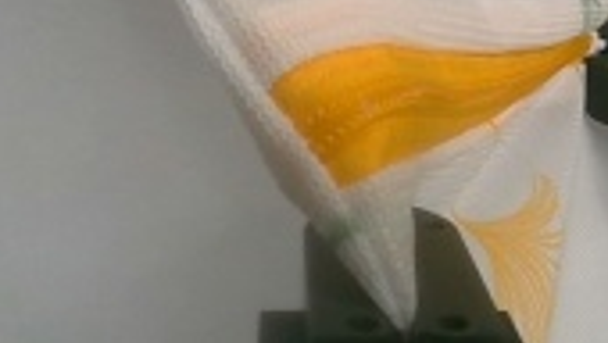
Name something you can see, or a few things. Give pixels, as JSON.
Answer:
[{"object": "orange strip", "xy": [416, 94]}]

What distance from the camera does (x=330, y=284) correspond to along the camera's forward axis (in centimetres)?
9.6

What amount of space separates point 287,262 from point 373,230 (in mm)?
89

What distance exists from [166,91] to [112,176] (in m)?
0.026

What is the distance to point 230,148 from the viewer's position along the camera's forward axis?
0.627ft

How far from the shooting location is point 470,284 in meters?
0.093

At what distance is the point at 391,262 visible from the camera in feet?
0.324

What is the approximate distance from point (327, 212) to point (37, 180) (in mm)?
77

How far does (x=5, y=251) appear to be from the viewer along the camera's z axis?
15.5 cm

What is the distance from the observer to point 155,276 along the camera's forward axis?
17.2 centimetres

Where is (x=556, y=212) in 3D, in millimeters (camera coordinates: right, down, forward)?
(77, 13, 238)

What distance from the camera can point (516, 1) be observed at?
0.243 meters

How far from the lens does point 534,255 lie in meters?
0.225

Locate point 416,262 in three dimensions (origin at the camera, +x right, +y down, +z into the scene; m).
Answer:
(0.015, 0.012, 0.104)

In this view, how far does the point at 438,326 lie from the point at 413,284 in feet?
0.043
